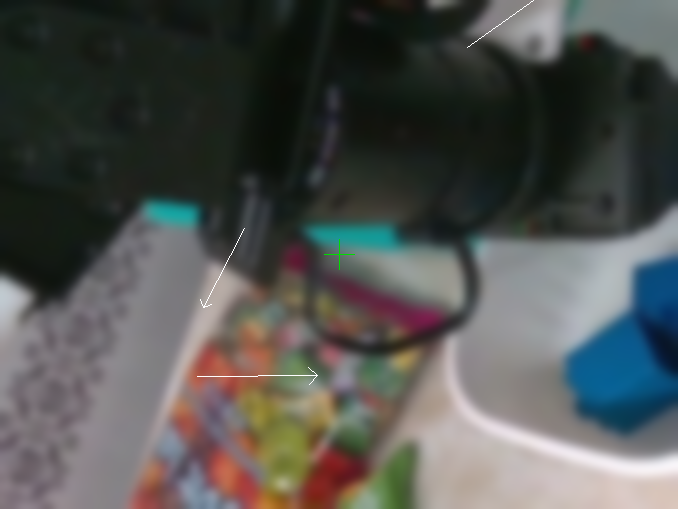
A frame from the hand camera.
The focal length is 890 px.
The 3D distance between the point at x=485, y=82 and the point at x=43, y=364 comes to 0.597 metres.
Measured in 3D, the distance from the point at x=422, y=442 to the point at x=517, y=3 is 0.265 metres.
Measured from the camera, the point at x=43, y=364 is 0.757 metres away.
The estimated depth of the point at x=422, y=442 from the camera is 0.478 metres.
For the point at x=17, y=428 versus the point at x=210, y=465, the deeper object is the point at x=17, y=428.
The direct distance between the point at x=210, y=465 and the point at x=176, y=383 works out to 0.213 metres.
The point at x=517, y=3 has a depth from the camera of 0.286 metres.
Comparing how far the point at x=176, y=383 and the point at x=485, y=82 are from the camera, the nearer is the point at x=485, y=82.
